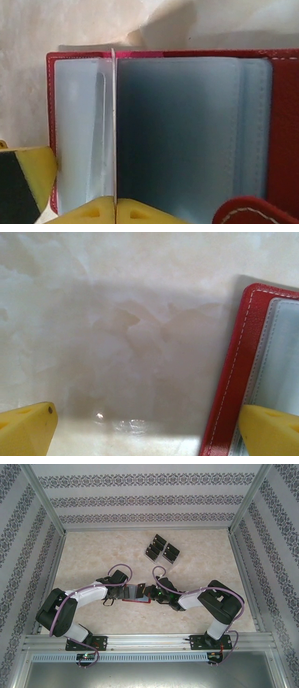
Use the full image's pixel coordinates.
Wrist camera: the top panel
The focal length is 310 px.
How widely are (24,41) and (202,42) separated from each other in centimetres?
18.0

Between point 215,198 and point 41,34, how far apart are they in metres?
0.174

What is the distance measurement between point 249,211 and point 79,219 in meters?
0.041

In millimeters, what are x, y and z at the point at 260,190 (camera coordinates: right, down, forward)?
(29, 20, 86)

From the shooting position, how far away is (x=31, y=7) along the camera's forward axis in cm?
22.6

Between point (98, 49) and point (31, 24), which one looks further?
point (31, 24)

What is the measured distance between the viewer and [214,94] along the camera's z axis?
87 millimetres

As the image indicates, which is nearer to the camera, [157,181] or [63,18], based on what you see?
[157,181]

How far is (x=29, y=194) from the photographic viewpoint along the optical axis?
0.498 ft

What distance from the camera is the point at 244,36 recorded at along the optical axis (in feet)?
0.323

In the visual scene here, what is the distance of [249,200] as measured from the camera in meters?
0.077

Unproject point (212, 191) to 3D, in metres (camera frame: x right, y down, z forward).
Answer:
(0.018, 0.022, 0.091)

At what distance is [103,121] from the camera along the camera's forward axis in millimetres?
136

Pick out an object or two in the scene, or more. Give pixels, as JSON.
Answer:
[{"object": "single thin card", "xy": [114, 129]}]

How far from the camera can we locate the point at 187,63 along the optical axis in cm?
9.4

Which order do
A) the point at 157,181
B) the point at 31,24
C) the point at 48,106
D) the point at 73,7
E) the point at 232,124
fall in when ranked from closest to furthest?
1. the point at 232,124
2. the point at 157,181
3. the point at 73,7
4. the point at 48,106
5. the point at 31,24

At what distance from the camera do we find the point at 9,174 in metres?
0.145
